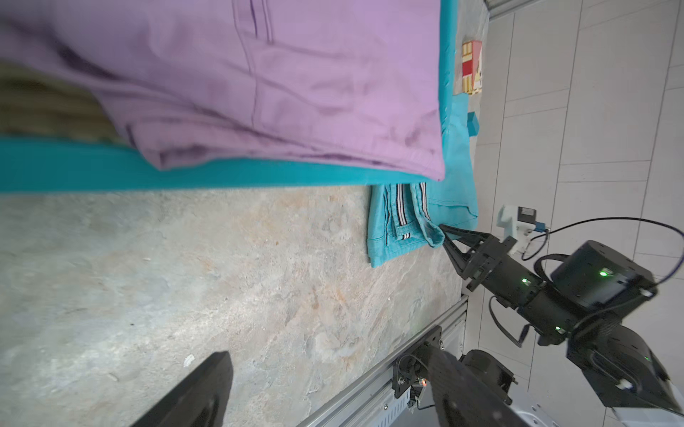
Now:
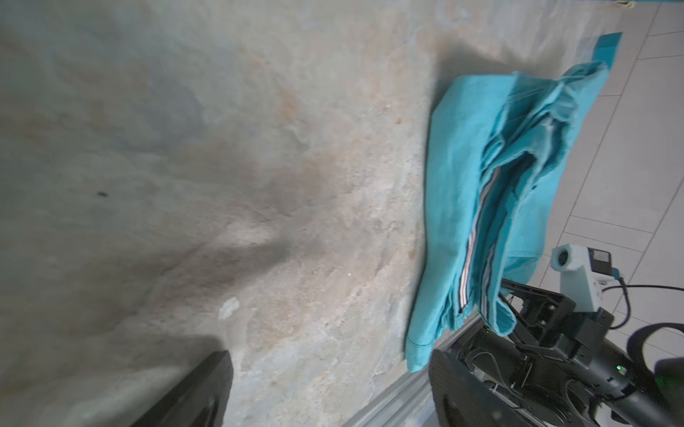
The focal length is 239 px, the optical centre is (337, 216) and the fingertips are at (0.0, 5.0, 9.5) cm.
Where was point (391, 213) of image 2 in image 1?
[287, 288]
